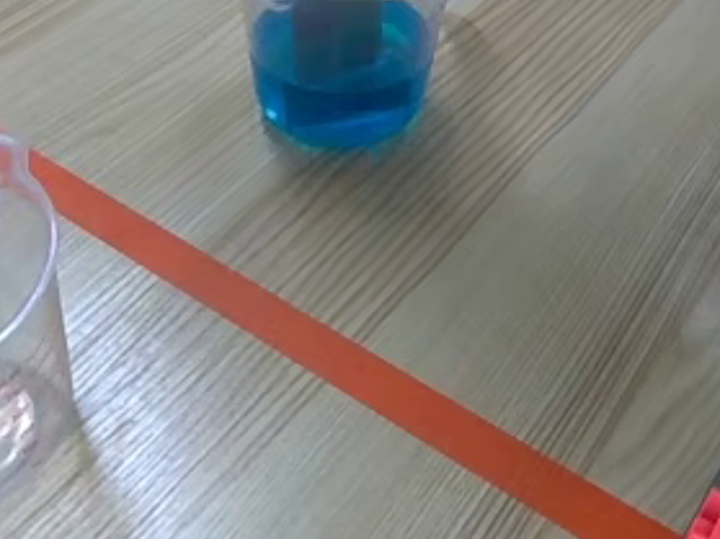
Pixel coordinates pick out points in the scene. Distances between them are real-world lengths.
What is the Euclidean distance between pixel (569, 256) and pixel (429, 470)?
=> approximately 11.4 centimeters
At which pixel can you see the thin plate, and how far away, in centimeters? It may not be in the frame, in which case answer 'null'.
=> null
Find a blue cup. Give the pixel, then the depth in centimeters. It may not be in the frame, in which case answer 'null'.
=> (347, 34), 38.9 centimeters
